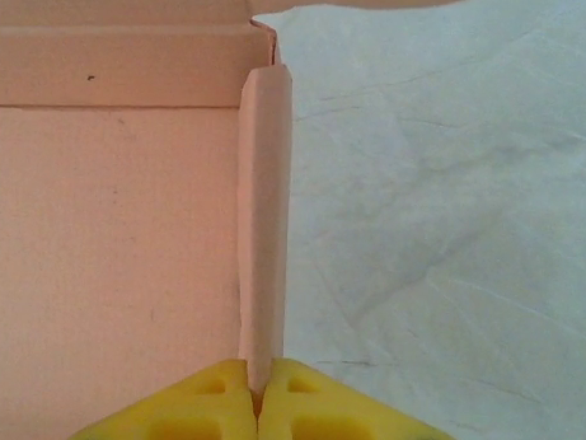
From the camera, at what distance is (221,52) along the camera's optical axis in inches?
3.58

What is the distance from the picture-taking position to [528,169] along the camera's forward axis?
18.3 cm

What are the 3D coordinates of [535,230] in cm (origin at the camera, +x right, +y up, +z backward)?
(8.3, -0.4, -17.9)

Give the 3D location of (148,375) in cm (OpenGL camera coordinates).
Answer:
(-3.6, -3.8, -12.2)

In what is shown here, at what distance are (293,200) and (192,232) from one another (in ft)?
0.399

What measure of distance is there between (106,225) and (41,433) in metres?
0.055

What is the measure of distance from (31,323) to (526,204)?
163mm

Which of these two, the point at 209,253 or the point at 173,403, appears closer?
the point at 173,403

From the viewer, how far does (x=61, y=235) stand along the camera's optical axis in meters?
0.122

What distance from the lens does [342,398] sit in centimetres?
7.6

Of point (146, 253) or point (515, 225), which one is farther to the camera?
point (515, 225)

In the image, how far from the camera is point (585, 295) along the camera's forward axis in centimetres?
16.9

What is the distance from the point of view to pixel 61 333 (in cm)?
12.2

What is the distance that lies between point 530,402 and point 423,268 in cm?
5.6

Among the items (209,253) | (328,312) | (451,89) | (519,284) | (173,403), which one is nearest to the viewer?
(173,403)

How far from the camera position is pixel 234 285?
0.393 feet

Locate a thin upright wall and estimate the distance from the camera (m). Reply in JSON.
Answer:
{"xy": [265, 224], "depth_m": 0.080}

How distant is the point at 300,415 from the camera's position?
72 millimetres
